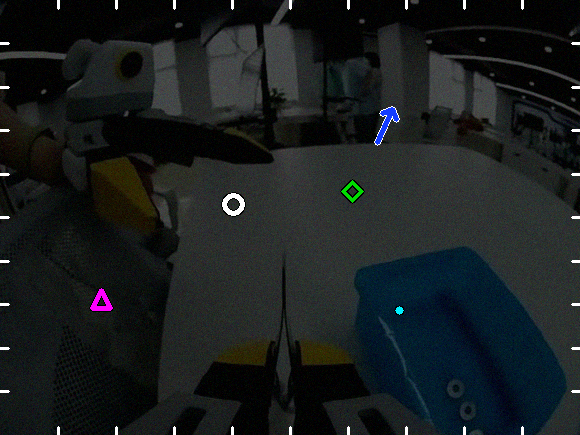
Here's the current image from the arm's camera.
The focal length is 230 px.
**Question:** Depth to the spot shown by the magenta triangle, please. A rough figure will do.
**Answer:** 14 centimetres

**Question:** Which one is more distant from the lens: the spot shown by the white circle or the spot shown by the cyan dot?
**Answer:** the spot shown by the white circle

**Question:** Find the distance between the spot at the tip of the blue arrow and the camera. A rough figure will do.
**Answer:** 318 centimetres

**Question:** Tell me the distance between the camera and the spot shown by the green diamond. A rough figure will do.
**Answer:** 40 centimetres

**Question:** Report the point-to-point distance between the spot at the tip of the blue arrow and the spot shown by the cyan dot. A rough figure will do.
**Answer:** 386 centimetres

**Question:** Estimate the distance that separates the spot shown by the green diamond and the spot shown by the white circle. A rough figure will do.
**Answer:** 21 centimetres

